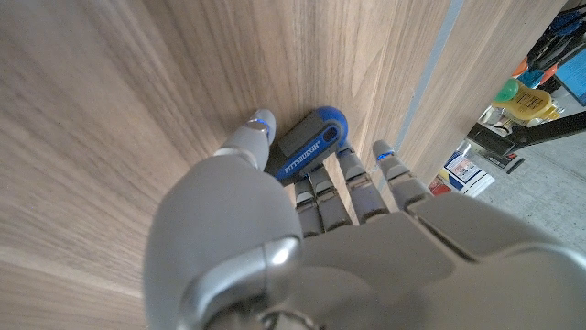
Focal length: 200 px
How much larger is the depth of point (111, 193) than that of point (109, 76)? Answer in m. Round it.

0.03

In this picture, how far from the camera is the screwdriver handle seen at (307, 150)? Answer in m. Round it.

0.14

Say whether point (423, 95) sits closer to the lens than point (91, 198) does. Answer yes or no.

No

